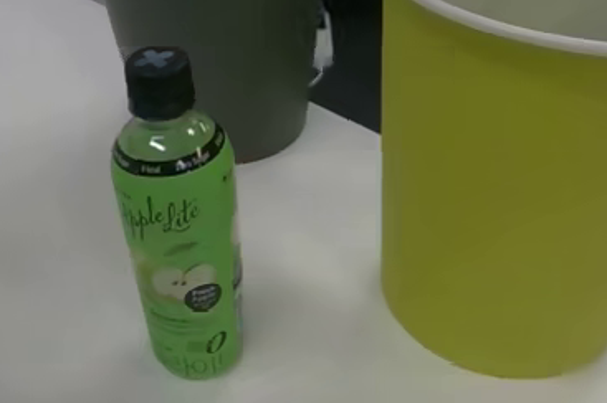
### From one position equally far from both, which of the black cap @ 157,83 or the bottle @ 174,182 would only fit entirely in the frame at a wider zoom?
the bottle

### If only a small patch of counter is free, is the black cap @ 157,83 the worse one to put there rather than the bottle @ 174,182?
no

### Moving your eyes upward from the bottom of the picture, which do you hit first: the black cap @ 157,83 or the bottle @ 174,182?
the bottle

